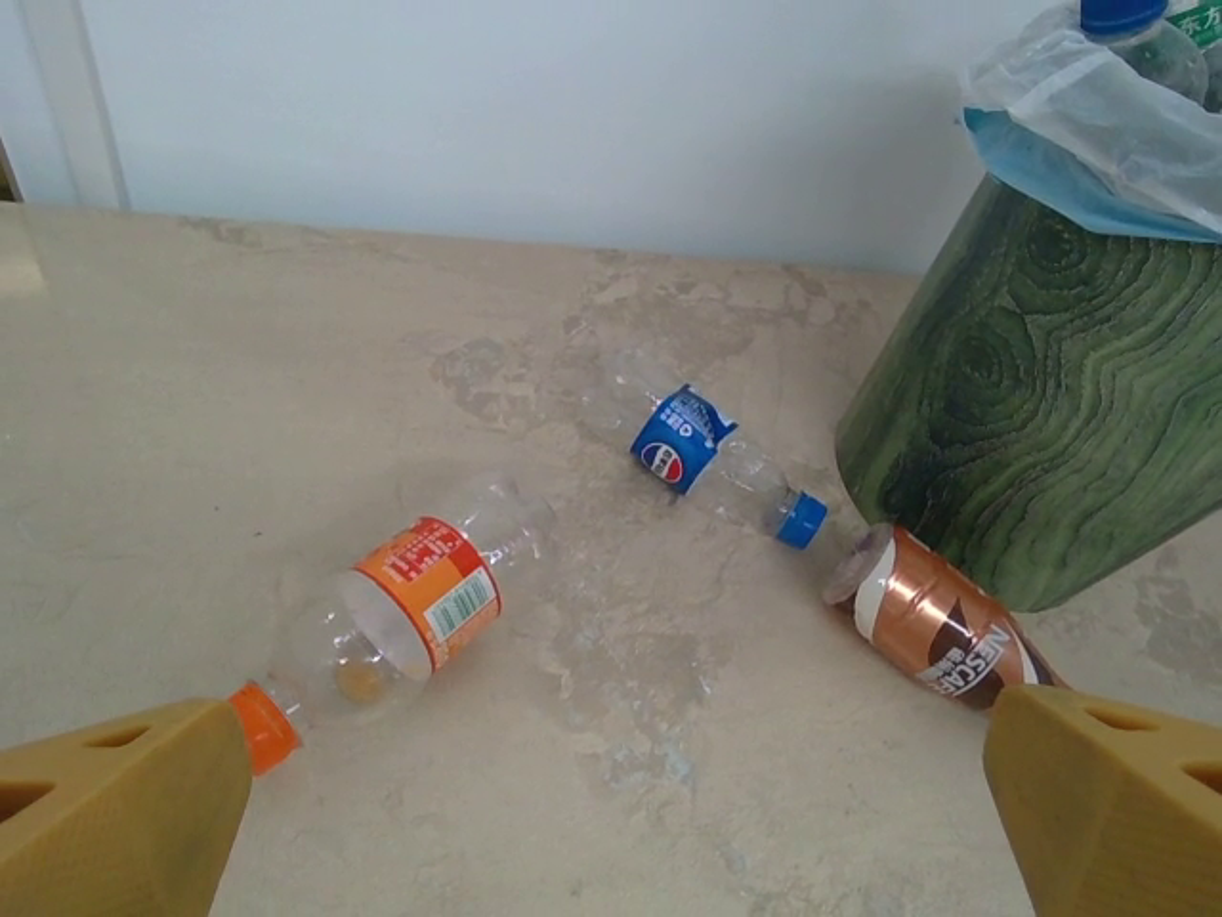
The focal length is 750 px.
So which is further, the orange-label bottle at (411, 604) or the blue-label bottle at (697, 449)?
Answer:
blue-label bottle
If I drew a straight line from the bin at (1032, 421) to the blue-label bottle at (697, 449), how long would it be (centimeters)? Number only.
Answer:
17
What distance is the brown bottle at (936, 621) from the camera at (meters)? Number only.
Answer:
0.36
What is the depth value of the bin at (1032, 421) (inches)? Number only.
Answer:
14
